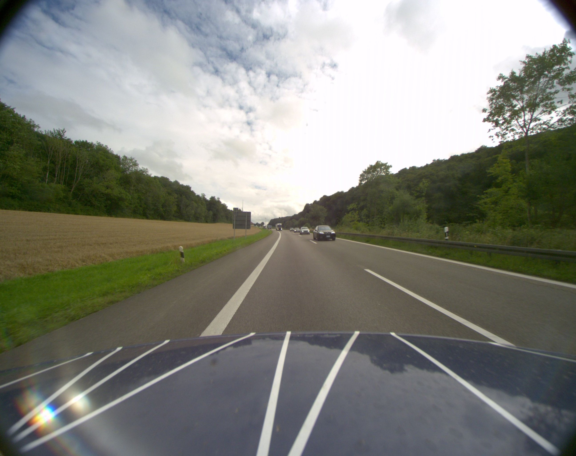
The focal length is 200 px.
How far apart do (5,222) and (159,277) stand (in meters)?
28.8

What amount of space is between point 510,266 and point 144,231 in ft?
117

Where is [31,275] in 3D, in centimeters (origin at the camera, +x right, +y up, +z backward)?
(-954, -168, -749)

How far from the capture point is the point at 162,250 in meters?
15.7

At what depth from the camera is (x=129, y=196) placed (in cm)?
7460

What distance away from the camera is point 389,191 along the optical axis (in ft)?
177

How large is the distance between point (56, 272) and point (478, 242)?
1893 cm

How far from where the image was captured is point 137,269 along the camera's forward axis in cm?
893

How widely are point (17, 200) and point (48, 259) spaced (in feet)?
208

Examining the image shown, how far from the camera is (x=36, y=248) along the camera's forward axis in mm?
11129

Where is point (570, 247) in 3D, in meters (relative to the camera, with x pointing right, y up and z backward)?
(9.07, -0.55, -6.53)

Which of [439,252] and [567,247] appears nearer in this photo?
[567,247]

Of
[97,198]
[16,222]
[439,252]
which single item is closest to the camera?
[439,252]

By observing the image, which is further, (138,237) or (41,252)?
(138,237)

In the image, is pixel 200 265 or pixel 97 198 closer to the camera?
pixel 200 265

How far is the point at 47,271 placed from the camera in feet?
26.2

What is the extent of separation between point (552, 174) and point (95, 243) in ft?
122

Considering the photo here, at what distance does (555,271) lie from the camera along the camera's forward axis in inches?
232

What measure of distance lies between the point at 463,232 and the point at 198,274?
41.8 ft

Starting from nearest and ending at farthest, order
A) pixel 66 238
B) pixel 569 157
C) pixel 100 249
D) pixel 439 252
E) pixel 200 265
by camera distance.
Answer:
pixel 200 265, pixel 439 252, pixel 100 249, pixel 66 238, pixel 569 157

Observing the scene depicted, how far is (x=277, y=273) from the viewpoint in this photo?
7582mm

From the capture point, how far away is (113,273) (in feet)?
27.8

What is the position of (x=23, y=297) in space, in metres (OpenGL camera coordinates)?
(-7.50, -1.90, -5.70)
